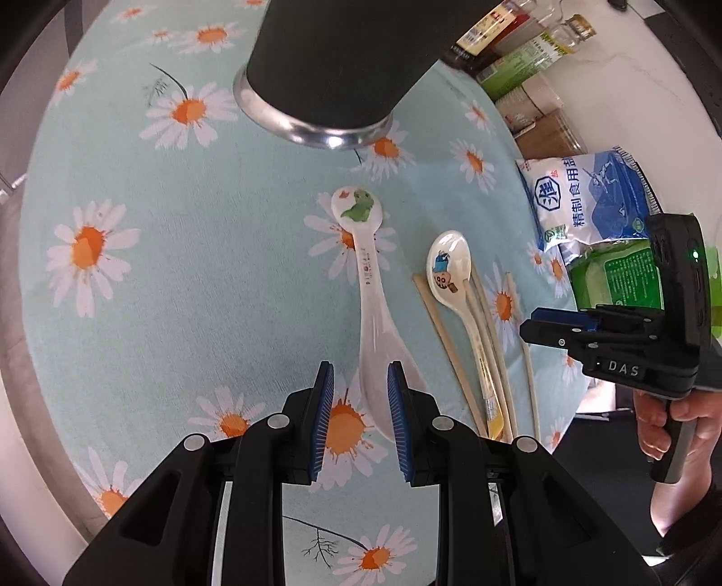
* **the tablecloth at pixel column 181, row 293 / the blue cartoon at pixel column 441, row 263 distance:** 5.9 inches
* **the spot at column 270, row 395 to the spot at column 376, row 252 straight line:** 3.7 inches
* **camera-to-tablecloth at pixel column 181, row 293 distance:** 4.2 inches
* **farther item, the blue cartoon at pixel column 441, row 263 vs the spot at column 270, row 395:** The blue cartoon at pixel column 441, row 263
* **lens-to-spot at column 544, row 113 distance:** 8.7 inches
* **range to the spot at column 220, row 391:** 4.3 inches
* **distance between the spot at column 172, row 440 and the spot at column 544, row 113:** 17.3 inches
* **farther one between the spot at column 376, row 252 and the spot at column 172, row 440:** The spot at column 376, row 252
